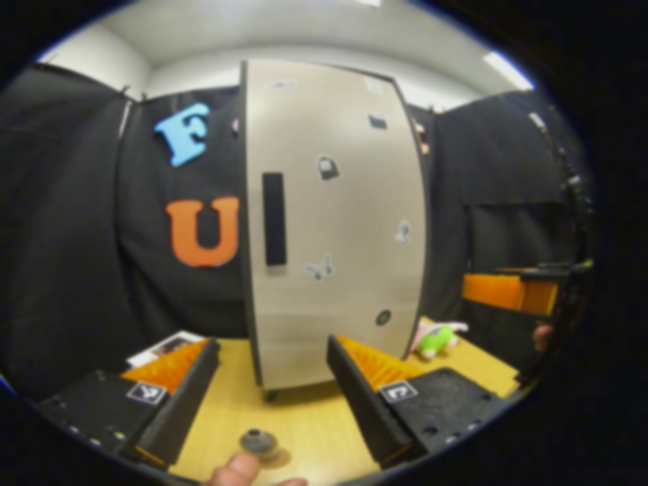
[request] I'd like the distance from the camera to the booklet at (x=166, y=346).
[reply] ~0.449 m
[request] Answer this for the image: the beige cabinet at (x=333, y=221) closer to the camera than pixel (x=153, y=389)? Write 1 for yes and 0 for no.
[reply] 0
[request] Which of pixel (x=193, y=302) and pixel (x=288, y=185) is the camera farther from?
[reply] pixel (x=193, y=302)
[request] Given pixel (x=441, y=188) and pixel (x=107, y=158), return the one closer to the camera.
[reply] pixel (x=107, y=158)
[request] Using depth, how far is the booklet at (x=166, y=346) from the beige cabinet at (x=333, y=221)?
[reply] ~0.610 m
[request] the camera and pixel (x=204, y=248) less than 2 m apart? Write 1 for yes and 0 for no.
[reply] 1
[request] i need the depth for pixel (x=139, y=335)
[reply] ~0.624 m
